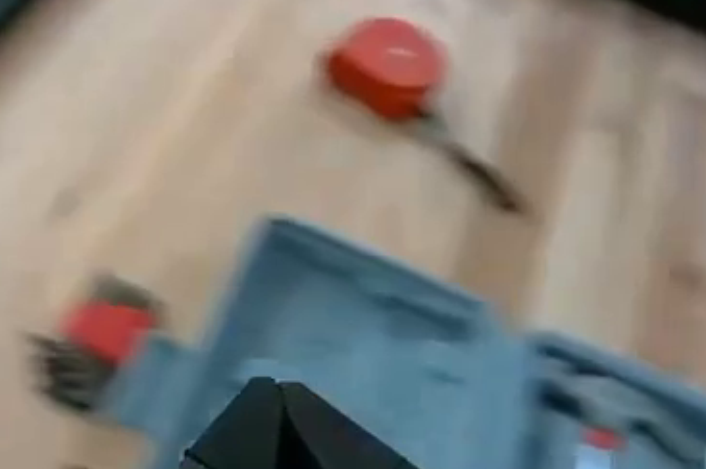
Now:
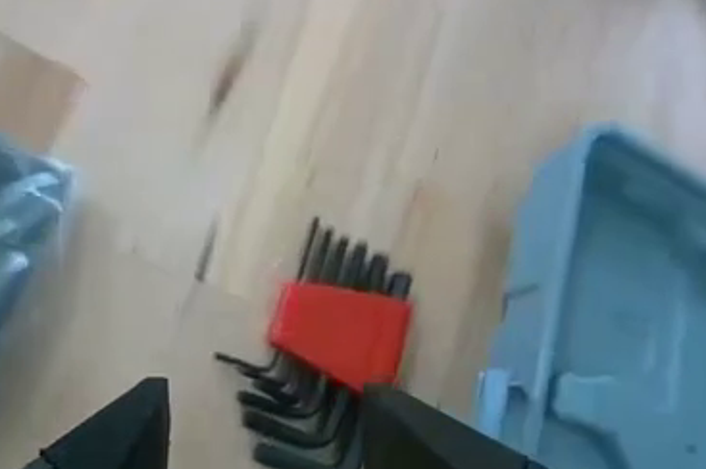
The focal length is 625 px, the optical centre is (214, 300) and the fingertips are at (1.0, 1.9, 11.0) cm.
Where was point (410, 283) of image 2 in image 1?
[166, 308]
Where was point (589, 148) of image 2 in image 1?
[266, 228]
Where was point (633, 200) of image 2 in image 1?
[322, 264]
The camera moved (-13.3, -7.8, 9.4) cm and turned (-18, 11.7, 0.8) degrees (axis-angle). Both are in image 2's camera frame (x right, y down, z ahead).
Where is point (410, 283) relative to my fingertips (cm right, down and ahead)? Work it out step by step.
Match in image 1: (166, 308)
Lens distortion: small
Corrected for the turn = (166, 308) rotated by (18, -11.7, -0.8) degrees = (26, 103)
Disparity in x = 26 - 410 = -384 px
Pixels from centre = 26 - 214 = -188 px
Depth = (focal length × move right - pixels from centre × move ahead) / disparity = (625 × (-13.3) - (-188) × 9.4) / (-384) = (-8312.5 - (-1767.2)) / (-384) = -6545.3 / (-384) = 17.0 cm
Right of the camera = (x - centre x) × depth / focal length = (410 - 214) × 17.0 / 625 = 5.3 cm
Down from the camera = (y - centre y) × depth / focal length = (283 - 300) × 17.0 / 625 = -0.5 cm
From the fingertips = (right, down, depth) - fingertips = (5.3, -0.5, 17.0) - (1.0, 1.9, 11.0) = (4.3, -2.4, 6.0) cm
Between the fingers? no
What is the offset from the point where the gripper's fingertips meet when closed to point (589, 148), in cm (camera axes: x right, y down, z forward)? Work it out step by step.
Match in image 1: (266, 228)
Lens distortion: small
Corrected for the turn = (266, 228) rotated by (18, -11.7, -0.8) degrees = (133, 13)
Disparity in x = 133 - 589 = -456 px
Pixels from centre = 133 - 214 = -81 px
Depth = (focal length × move right - pixels from centre × move ahead) / disparity = (625 × (-13.3) - (-81) × 9.4) / (-456) = (-8312.5 - (-761.4)) / (-456) = -7551.1 / (-456) = 16.6 cm
Right of the camera ≈ 10.1 cm
Down from the camera ≈ -4.1 cm
From the fingertips = (right, down, depth) - fingertips = (10.1, -4.1, 16.6) - (1.0, 1.9, 11.0) = (9.1, -6.0, 5.6) cm
Between the fingers? no
